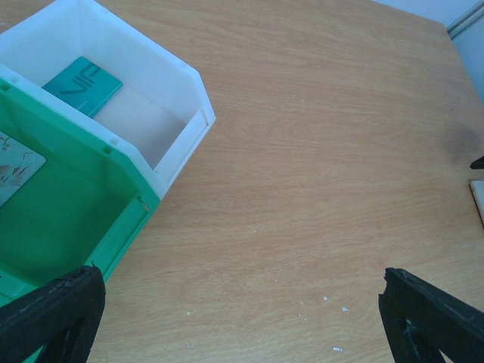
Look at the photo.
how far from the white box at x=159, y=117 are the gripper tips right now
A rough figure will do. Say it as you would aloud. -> Twenty-nine centimetres.
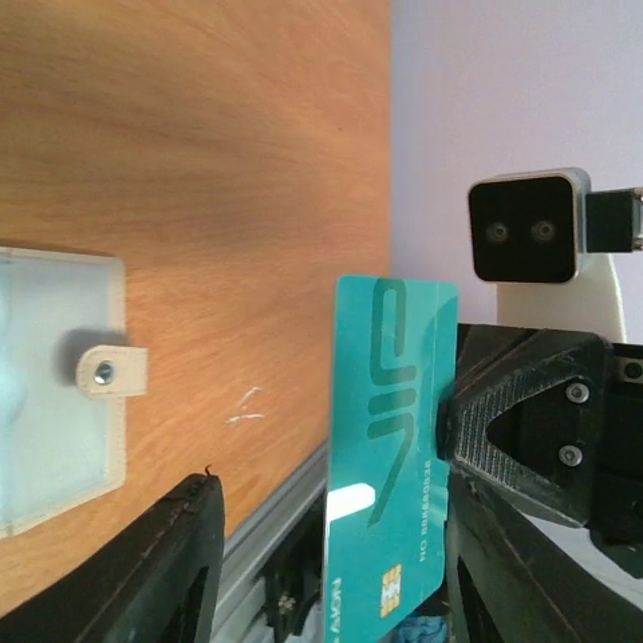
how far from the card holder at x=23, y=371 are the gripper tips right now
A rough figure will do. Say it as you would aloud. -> Fifteen centimetres.
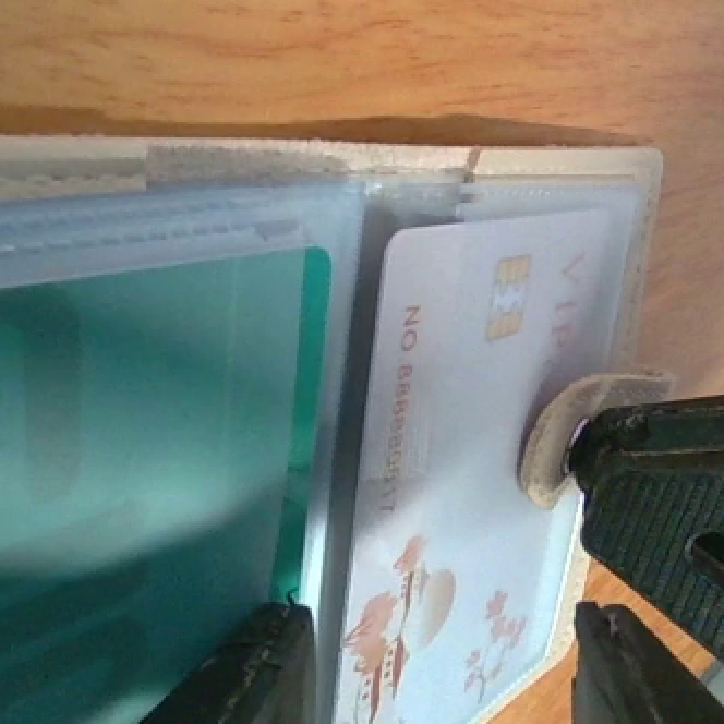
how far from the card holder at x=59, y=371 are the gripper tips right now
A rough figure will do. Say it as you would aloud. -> Five centimetres.
